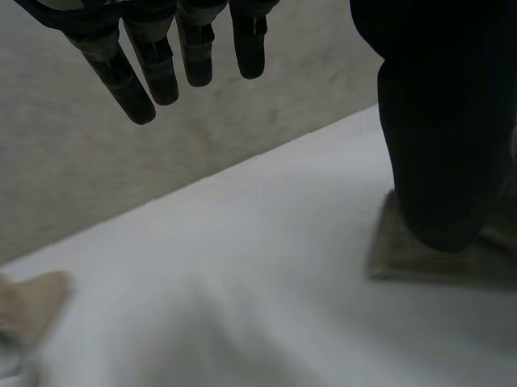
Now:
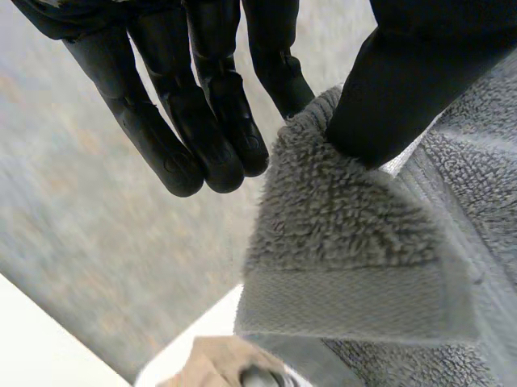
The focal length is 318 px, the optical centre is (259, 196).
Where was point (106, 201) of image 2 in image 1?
out of view
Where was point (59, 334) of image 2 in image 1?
out of view
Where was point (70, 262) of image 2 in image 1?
out of view
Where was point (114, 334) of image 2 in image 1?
out of view
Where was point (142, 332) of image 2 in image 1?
out of view
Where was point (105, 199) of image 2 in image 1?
out of view
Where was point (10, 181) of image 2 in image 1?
out of view
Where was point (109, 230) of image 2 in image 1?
out of view
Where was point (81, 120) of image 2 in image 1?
out of view
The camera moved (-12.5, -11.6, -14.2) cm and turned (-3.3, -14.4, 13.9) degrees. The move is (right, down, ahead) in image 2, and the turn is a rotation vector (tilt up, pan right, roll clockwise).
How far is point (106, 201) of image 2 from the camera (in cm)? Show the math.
In image 1: out of view, so can't triangulate
Estimated depth ~ 61.4 cm
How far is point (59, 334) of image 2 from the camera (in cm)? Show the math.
In image 1: out of view, so can't triangulate
Estimated depth ~ 57.4 cm
